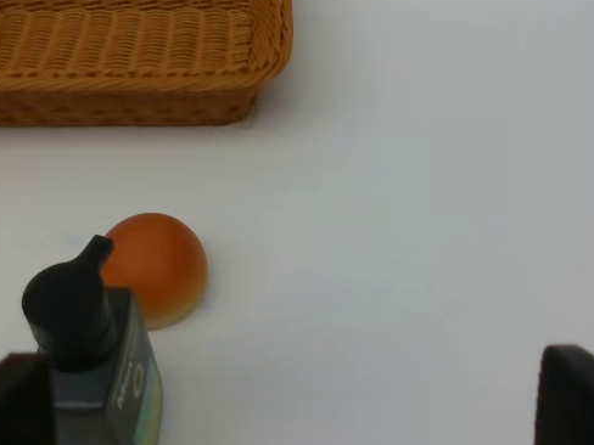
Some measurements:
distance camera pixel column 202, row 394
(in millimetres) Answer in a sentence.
Pixel column 202, row 394 has a depth from the camera of 408mm.
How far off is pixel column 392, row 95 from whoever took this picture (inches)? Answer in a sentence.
Along the camera's viewing axis, pixel column 392, row 95 is 22.5in out.
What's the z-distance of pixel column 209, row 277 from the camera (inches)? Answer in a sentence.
From the lens, pixel column 209, row 277 is about 18.0in away.
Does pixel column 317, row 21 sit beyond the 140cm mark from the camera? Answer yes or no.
No
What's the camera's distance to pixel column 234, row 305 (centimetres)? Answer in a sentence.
Pixel column 234, row 305 has a depth from the camera of 44.5cm.
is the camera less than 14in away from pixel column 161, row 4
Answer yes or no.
No
